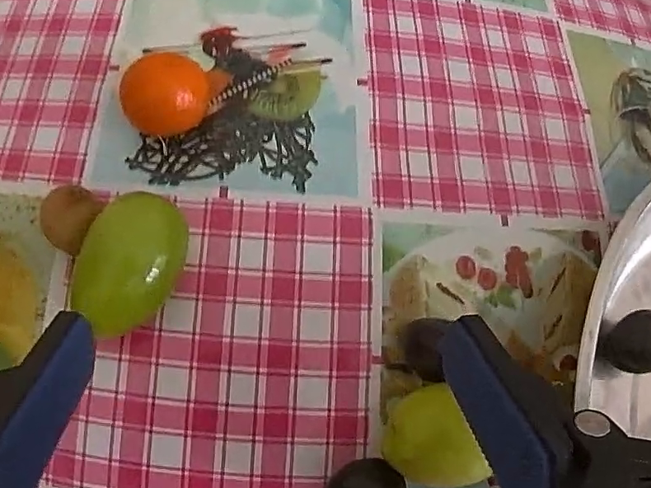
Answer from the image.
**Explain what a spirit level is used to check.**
A spirit level is used to check whether a surface is perfectly horizontal or vertical.

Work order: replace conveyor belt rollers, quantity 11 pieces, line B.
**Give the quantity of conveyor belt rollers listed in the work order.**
11 pieces

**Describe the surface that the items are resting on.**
A pink-and-white checked cloth with printed pictures

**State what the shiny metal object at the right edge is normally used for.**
It looks like a metal tray or dish, which is normally used for holding or serving food.

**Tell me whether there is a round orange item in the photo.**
Yes, there is a round orange item near the upper left.

**What is the depth value of the green fruit @ (429, 438)?**
About 5.5 inches.

